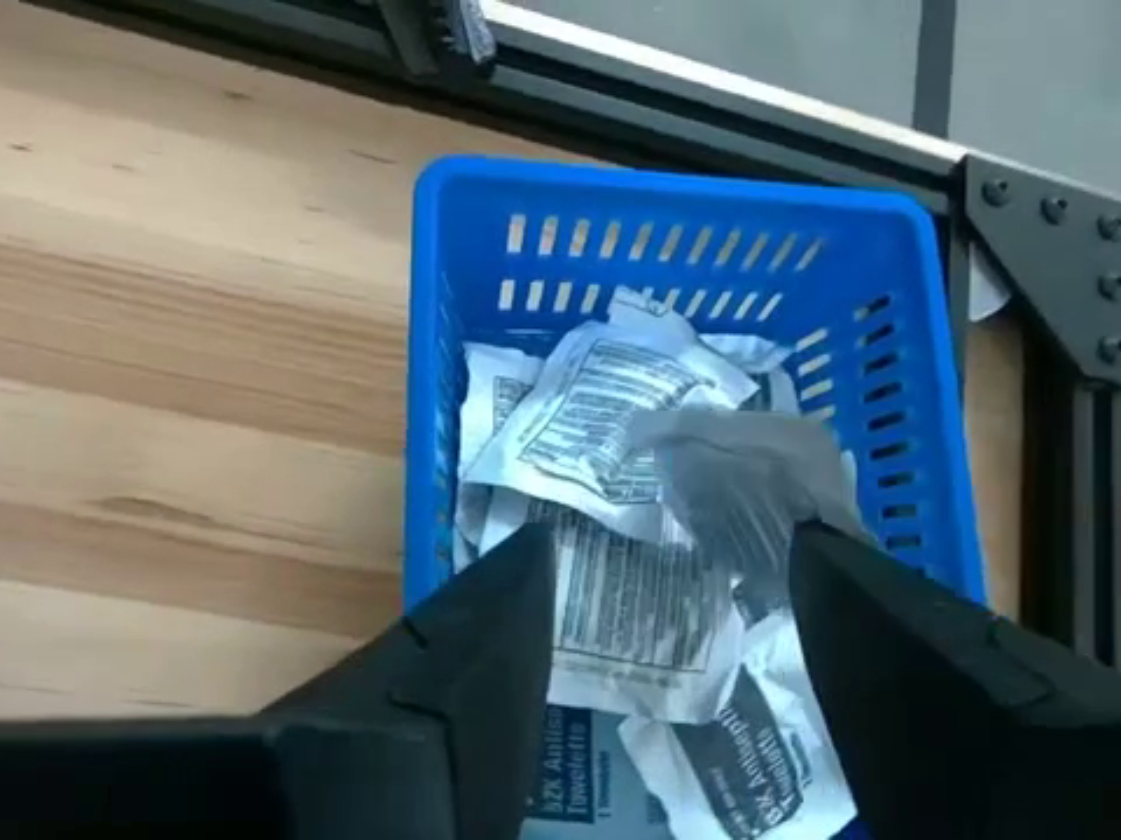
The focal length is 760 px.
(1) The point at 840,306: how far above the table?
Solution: 3cm
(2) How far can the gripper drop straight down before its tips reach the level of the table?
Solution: 9cm
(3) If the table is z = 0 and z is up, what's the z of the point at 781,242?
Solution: 4cm
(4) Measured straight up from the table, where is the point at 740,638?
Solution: 4cm
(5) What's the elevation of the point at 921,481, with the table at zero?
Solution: 5cm
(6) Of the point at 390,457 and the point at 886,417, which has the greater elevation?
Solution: the point at 886,417
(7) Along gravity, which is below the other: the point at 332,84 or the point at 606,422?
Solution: the point at 332,84
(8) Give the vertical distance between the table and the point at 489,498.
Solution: 4cm
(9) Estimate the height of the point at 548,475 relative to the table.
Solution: 5cm
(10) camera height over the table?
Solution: 19cm
